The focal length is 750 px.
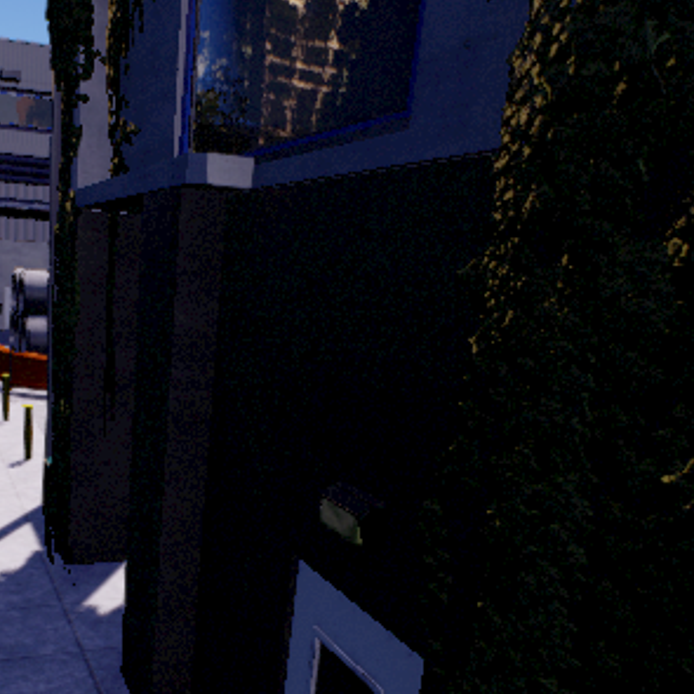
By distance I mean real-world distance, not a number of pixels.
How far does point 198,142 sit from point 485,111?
4216 millimetres

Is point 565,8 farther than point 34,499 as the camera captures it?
No

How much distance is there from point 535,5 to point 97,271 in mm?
7534

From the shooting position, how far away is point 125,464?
405 inches

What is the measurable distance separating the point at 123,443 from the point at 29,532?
8.40ft

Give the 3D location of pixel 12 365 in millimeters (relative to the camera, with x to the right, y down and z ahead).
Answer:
(-11110, 550, 23576)

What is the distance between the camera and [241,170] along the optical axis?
596cm

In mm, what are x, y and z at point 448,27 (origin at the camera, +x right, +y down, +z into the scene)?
(425, -1506, 4105)

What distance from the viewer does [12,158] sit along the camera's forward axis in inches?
1576

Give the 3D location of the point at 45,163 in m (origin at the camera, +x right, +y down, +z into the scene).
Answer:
(-16.74, -10.09, 40.99)

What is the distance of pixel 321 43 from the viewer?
5452 mm

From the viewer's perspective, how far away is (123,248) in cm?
996

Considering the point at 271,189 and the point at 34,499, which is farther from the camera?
the point at 34,499

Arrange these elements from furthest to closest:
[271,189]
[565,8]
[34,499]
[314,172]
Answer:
[34,499] > [271,189] > [314,172] > [565,8]

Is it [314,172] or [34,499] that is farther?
[34,499]

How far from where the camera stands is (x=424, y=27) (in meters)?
4.27

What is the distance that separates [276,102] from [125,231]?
182 inches

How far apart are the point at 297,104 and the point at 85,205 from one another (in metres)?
4.30

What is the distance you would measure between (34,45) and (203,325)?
40.2m

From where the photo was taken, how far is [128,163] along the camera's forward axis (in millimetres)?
9120

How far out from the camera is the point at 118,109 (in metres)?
8.93

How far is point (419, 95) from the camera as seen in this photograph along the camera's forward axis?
14.0 feet

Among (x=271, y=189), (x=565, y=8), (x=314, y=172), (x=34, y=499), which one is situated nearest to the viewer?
(x=565, y=8)
